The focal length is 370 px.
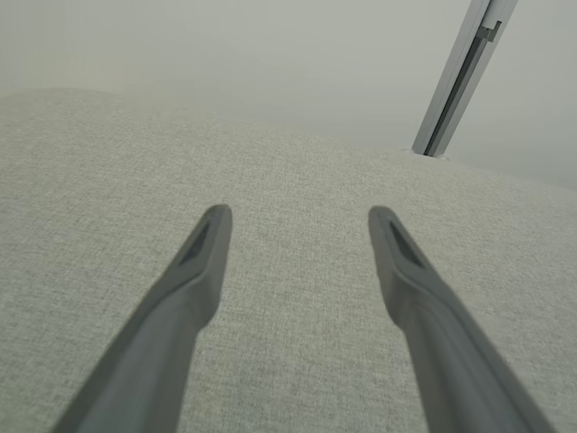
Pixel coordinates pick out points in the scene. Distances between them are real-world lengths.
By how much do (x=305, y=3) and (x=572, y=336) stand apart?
0.593m

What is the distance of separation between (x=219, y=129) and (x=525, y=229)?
12.48 inches

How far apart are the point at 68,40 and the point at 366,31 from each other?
0.556m

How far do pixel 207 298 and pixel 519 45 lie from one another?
731 millimetres

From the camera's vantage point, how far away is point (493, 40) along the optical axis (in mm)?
591

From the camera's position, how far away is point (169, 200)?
27.0 centimetres

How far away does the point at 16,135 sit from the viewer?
12.52 inches

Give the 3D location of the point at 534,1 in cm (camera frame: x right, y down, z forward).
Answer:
(40.6, -35.7, 54.5)

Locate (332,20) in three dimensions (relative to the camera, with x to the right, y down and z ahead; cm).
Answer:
(7.5, -33.7, 60.2)

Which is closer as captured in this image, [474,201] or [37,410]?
[37,410]

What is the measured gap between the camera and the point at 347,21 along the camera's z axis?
59.8 cm

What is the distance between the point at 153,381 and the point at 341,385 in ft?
0.453

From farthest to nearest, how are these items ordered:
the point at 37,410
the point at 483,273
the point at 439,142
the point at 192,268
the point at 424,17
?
the point at 439,142, the point at 424,17, the point at 483,273, the point at 37,410, the point at 192,268

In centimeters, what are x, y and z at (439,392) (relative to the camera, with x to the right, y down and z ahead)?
(2.5, 3.0, 6.1)

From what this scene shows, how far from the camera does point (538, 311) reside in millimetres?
234

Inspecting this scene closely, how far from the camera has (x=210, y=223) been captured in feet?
0.316

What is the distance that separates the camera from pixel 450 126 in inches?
27.32

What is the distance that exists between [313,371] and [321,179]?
0.180 meters

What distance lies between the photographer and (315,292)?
222 mm

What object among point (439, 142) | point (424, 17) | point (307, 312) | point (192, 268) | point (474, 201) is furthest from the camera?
point (439, 142)

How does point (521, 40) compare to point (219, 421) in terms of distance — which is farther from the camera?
point (521, 40)

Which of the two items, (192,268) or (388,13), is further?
(388,13)

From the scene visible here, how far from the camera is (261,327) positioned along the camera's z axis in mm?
198
